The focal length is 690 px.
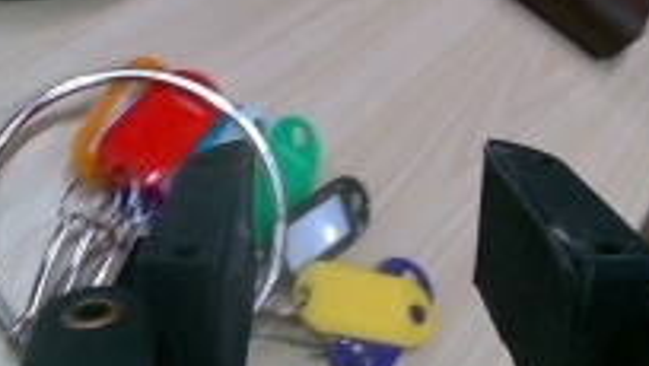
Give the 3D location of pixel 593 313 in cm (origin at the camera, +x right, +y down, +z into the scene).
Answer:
(2.8, 1.4, 7.4)

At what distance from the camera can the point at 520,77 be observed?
29.7cm

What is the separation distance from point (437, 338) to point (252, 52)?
0.115 m

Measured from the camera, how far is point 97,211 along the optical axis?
194 millimetres

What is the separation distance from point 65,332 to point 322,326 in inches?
5.39

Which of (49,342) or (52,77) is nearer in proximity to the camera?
(49,342)

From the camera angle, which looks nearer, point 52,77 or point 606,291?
point 606,291

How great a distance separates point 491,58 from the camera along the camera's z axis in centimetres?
29.5

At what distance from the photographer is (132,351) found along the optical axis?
64 millimetres

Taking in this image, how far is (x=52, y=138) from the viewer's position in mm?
198

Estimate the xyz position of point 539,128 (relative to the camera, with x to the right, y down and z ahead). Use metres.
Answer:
(0.089, -0.023, 0.288)

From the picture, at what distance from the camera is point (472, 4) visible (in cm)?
30.5

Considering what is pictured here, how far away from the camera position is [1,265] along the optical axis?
0.178 m

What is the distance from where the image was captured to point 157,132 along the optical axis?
19.7 centimetres

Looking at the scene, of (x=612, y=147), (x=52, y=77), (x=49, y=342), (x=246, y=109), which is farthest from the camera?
(x=612, y=147)

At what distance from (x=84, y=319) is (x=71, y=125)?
5.73 inches

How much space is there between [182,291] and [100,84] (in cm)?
14.7

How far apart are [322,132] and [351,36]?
4.8 centimetres

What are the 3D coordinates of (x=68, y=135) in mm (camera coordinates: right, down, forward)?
(-76, -14, 200)

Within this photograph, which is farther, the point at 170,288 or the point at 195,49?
the point at 195,49

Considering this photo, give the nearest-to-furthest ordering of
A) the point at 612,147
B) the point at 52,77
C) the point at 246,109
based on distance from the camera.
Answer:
the point at 52,77 → the point at 246,109 → the point at 612,147

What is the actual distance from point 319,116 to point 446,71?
0.218 feet

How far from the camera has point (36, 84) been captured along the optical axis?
203 millimetres
